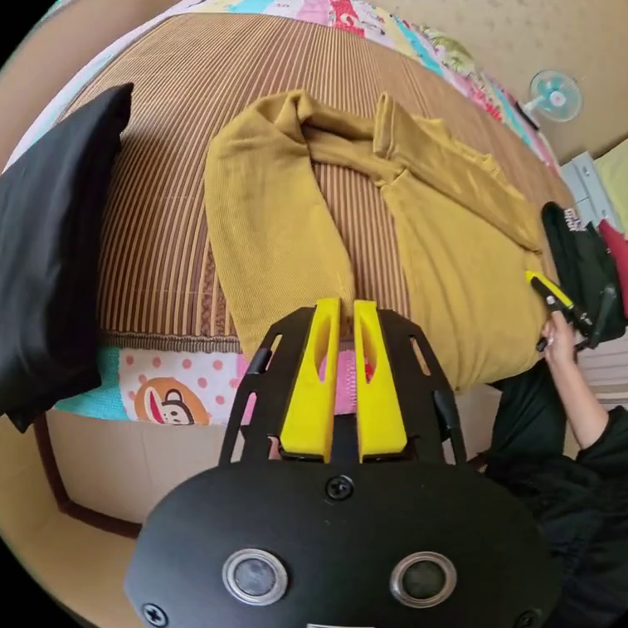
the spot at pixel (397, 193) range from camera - 33 cm
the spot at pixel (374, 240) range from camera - 31 cm
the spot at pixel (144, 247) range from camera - 24 cm
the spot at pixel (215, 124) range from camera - 28 cm
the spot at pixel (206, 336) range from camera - 24 cm
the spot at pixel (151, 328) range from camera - 23 cm
